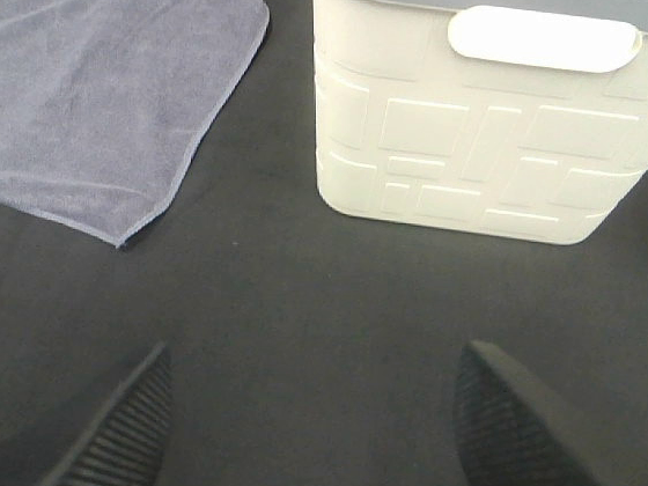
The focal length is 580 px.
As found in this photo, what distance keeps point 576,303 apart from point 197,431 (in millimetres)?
266

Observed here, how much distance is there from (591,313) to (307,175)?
0.228 meters

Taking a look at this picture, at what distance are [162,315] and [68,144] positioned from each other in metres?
0.175

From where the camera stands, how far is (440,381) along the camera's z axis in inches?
14.41

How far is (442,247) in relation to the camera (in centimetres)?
42.7

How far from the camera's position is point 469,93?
0.318m

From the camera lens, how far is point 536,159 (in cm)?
35.8

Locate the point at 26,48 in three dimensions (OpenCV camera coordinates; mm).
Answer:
(-270, -177, 523)

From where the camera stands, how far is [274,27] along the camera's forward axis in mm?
566

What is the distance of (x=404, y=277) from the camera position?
40.9 cm

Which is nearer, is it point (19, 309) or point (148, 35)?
point (19, 309)

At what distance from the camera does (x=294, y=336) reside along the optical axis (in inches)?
14.82

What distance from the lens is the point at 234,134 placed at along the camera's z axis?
1.567 ft

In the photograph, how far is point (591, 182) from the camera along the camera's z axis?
1.218ft

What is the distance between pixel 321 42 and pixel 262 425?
0.222 m

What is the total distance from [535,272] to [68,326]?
320 mm

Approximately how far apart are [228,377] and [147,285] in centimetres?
8.8

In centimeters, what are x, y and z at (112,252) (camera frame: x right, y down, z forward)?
(-14.8, 0.7, 40.4)

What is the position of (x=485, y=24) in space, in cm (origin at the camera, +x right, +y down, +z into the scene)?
(7.7, -10.5, 28.0)

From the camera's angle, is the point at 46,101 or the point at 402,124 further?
the point at 46,101

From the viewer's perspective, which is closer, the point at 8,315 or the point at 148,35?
the point at 8,315
